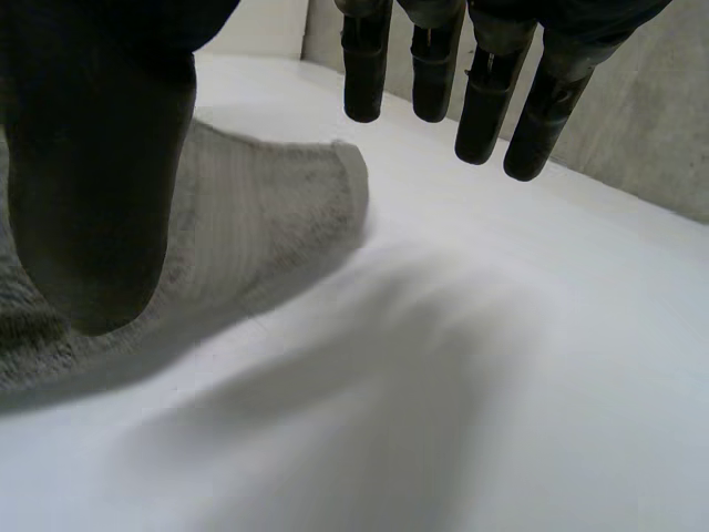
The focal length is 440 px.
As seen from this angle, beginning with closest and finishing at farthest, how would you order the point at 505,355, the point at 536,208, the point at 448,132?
1. the point at 505,355
2. the point at 536,208
3. the point at 448,132

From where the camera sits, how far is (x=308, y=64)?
830 millimetres

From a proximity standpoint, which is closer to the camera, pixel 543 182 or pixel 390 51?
pixel 543 182

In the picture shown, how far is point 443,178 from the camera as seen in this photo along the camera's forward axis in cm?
44.9

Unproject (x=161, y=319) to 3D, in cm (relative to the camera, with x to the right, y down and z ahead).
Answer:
(-8.7, 2.7, 20.1)

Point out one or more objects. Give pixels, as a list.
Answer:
- towel [256, 222]

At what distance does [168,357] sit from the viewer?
193 millimetres

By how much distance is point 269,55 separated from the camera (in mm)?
807

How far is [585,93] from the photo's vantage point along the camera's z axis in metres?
0.559

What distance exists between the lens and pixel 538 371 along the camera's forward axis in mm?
239

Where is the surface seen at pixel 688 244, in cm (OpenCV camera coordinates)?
(34.8, -1.8, 44.4)

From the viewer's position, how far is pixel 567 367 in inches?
9.75

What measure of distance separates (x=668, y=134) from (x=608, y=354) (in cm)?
38.9

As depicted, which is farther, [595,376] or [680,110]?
[680,110]

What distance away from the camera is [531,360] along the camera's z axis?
245 mm

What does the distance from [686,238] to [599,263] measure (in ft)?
0.577

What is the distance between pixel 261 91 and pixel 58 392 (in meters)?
0.501

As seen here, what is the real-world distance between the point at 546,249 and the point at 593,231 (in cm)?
9.4
